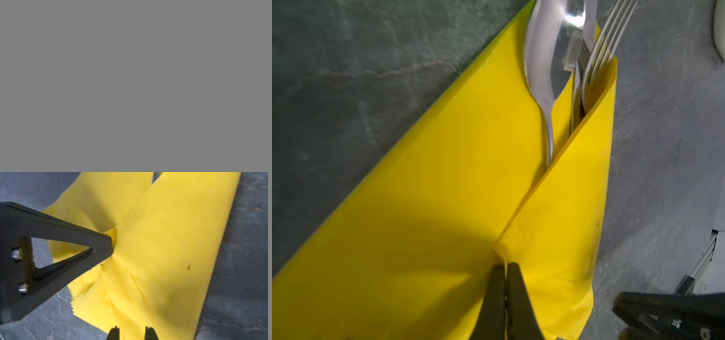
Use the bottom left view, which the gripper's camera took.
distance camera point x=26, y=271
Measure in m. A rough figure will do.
Approximately 0.11 m.

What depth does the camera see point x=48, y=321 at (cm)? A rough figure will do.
About 22 cm.

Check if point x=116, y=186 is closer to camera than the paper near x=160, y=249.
no

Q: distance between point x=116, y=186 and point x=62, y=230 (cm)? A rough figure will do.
I'd say 6 cm.

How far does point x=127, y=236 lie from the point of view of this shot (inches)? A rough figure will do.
5 in or so.

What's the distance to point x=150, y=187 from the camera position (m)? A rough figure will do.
Point x=150, y=187 sits about 0.12 m away.

